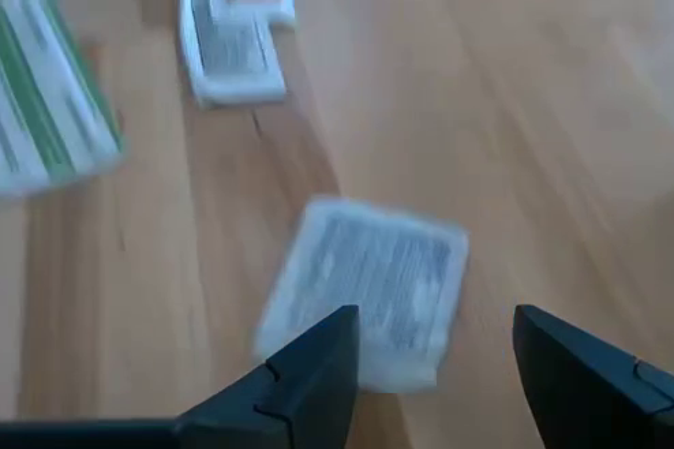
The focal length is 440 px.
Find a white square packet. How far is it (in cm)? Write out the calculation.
Position in the image: (367, 290)
Edge pixels: (280, 271), (454, 319)
Size in the image = √((454 − 280)² + (319 − 271)²) = 180 px
Actual size ≈ 5.2 cm
Distance = focal length × actual size ÷ size in the image = 440 × 5.2 ÷ 180 = 12.7 cm
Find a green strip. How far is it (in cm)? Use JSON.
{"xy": [32, 101], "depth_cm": 14.0}
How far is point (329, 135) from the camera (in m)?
0.15
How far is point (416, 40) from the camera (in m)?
0.18
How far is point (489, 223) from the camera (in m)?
0.14
